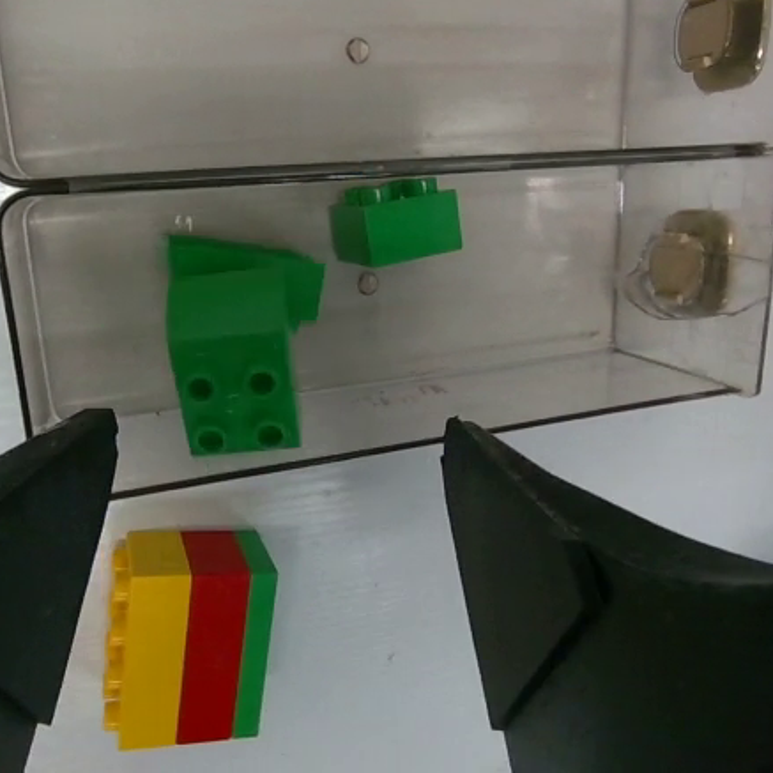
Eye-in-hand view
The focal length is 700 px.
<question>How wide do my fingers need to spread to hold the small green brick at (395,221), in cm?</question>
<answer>2.5 cm</answer>
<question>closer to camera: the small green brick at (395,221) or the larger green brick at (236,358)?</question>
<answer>The larger green brick</answer>
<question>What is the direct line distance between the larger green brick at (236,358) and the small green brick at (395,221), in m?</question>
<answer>0.073 m</answer>
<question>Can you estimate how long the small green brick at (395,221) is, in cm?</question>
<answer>4.3 cm</answer>
